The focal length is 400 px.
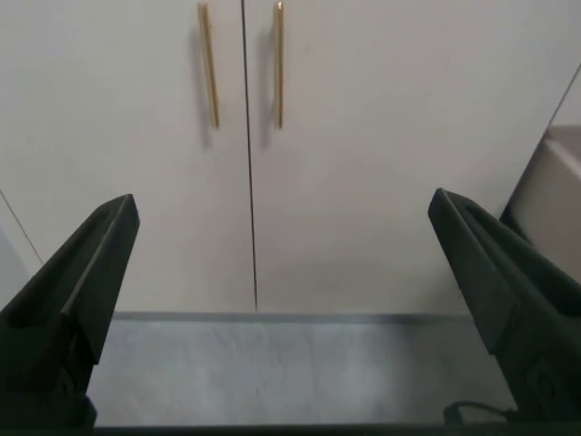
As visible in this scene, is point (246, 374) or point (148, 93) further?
point (246, 374)

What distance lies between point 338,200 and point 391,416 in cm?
46.0

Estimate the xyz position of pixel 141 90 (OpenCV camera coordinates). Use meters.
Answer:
(-0.184, -0.157, 0.464)

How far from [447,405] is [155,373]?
59.3 cm

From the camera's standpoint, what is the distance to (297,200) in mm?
595

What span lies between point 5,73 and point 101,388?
613 millimetres

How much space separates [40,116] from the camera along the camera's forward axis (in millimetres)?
479

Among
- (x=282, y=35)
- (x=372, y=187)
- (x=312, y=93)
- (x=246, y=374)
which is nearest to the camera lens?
(x=282, y=35)

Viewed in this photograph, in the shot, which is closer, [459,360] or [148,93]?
[148,93]

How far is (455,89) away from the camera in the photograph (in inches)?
19.22

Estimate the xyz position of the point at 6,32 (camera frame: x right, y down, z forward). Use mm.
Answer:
(-319, -209, 409)

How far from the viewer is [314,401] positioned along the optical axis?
78.2 centimetres

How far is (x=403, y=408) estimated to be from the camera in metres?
0.79

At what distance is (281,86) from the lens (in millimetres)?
443

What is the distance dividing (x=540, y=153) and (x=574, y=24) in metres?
0.19

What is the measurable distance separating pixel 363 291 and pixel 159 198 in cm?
41.7

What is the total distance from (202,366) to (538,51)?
768 mm

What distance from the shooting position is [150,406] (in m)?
0.75

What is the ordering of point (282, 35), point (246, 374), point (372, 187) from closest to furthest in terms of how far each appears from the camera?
point (282, 35) → point (372, 187) → point (246, 374)

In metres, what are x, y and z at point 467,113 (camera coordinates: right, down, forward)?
(0.221, -0.132, 0.512)

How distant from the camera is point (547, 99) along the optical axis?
19.95 inches

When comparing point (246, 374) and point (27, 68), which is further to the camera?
point (246, 374)

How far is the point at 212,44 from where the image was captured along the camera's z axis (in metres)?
0.43
